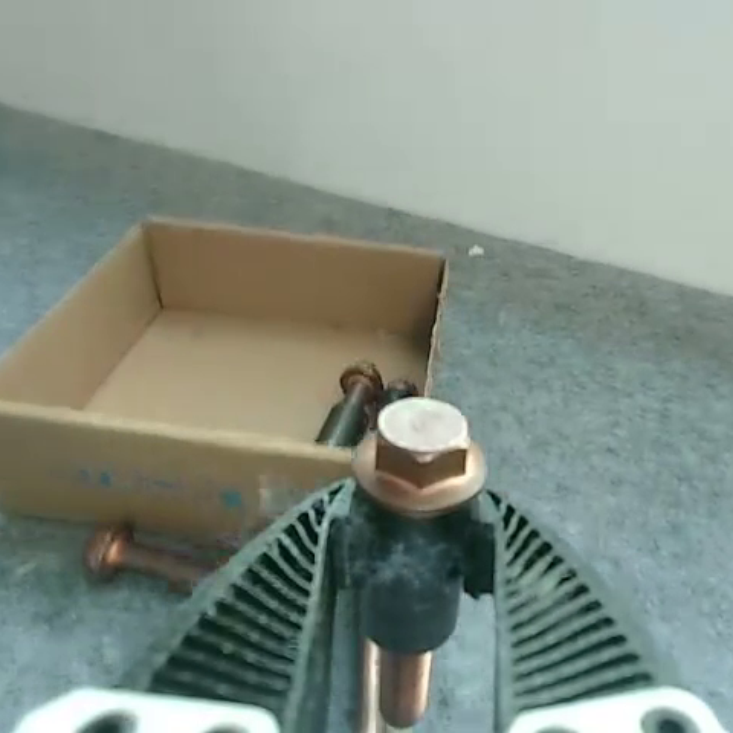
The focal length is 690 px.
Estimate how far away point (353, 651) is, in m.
0.22
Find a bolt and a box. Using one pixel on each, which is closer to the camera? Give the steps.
Bolt: at (112, 550), depth ≈ 23.7 cm
Box: at (164, 403), depth ≈ 31.4 cm
Compare the depths: 23.7 < 31.4
Closer to the camera: bolt
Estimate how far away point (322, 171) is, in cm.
52.0
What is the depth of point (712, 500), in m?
0.30
